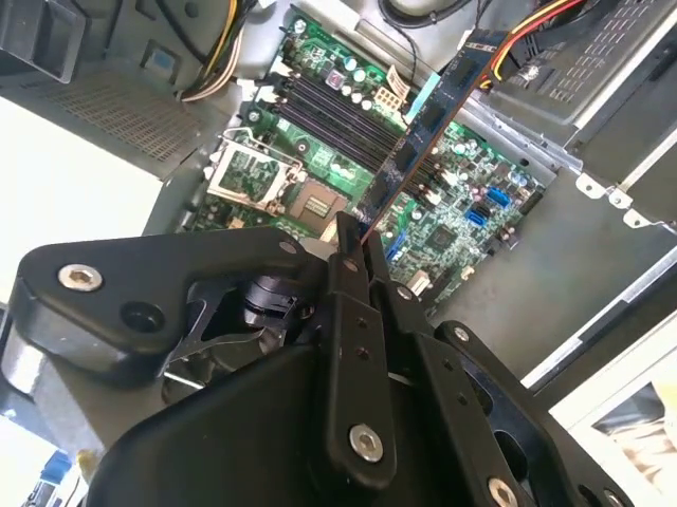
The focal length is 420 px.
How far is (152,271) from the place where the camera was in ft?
0.262

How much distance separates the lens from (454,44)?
0.313m

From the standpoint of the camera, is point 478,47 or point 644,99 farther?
point 644,99

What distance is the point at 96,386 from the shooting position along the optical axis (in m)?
0.066

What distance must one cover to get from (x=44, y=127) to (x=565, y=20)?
0.905ft

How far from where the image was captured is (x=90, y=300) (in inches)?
2.64

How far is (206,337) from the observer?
3.83 inches

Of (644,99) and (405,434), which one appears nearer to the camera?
(405,434)

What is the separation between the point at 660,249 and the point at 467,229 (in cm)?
15.2

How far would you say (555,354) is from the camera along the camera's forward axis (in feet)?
0.798

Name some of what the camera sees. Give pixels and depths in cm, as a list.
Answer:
- ram (423, 127): 14.1 cm

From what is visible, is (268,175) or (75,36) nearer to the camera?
(75,36)

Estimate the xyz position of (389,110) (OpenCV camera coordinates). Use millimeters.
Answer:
(39, -107, 314)

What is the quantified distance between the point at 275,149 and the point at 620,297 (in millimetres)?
253

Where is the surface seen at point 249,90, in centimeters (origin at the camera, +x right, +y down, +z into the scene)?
(-6.8, -12.5, 32.0)

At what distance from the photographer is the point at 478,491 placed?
0.062 metres

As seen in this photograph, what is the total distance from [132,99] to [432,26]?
216mm

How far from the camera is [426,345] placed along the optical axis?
0.304 feet
